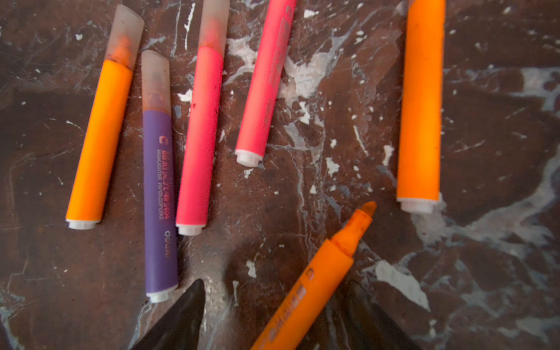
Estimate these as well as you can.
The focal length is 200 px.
* **Wrist camera up/down from the gripper's centerline toward the short translucent peach cap seen at [125, 33]:** up
* **range to the slim purple marker pen seen at [159, 187] (cm):** 10.9
* **the short translucent peach cap seen at [125, 33] distance along gripper axis (cm):** 9.3
* **jaw alignment to the slim purple marker pen seen at [159, 187] (cm; count left and down as positive):** (+6.1, -3.3)
* **the uncapped orange pen seen at [318, 284] fingertip range (cm):** 2.3
* **L/R offset from the jaws to the short translucent peach cap seen at [125, 33] (cm; positive means left):** +9.4
